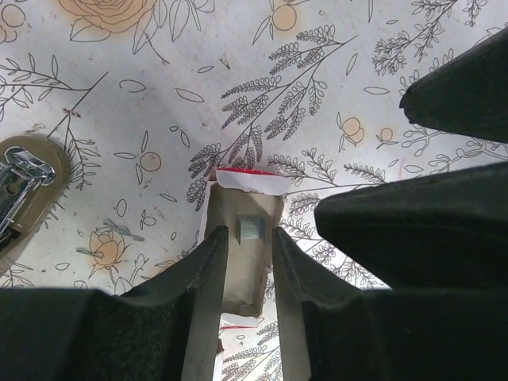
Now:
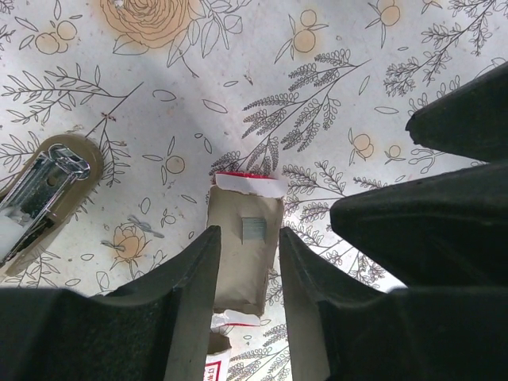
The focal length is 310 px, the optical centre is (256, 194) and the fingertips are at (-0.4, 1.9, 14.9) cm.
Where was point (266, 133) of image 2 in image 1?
[247, 122]
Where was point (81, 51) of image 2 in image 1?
[33, 39]
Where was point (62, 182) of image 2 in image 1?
[22, 190]
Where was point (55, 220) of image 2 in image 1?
[20, 230]
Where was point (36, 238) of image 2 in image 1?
[2, 251]
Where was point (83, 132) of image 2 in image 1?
[45, 132]
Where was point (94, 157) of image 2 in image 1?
[57, 159]
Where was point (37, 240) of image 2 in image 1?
[3, 252]
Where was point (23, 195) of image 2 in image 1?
out of view
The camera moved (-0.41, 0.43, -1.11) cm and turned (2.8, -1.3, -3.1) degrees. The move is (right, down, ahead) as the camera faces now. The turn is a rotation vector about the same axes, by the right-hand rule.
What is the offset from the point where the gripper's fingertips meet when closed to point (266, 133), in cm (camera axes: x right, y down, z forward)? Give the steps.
In image 1: (247, 122)
Lens distortion: small
Corrected for the turn = (247, 122) rotated by (-2.8, 1.3, 3.1) degrees = (258, 138)
Shift in x = 258 − 266 = -8 px, too small to triangulate
Depth ≈ 15.8 cm
Right of the camera = (x − centre x) × depth / focal length = (266 − 256) × 15.8 / 310 = 0.5 cm
Down from the camera = (y − centre y) × depth / focal length = (133 − 194) × 15.8 / 310 = -3.1 cm
Offset = (right, down, depth) − fingertips = (0.5, -3.1, 15.8) − (-0.4, 1.9, 14.9) = (0.9, -5.0, 0.9) cm
Between the fingers? no
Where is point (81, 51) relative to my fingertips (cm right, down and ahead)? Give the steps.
In image 1: (33, 39)
Lens distortion: small
Corrected for the turn = (33, 39) rotated by (-2.8, 1.3, 3.1) degrees = (56, 49)
Shift in x = 56 − 81 = -25 px
Pixels from centre = 56 − 256 = -200 px
Depth = (focal length × move right − pixels from centre × move ahead) / shift = (310 × (-0.41) − (-200) × (-1.11)) / (-25) = (-127.1 − 222) / (-25) = -349.1 / (-25) = 14.0 cm
Right of the camera ≈ -8.0 cm
Down from the camera ≈ -6.6 cm
Offset = (right, down, depth) − fingertips = (-8.0, -6.6, 14.0) − (-0.4, 1.9, 14.9) = (-7.6, -8.5, -0.9) cm
Between the fingers? no
